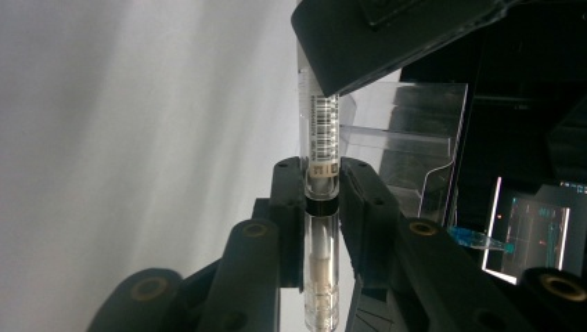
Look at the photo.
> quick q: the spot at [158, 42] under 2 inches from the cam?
Nope.
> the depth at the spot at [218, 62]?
Approx. 140 millimetres.
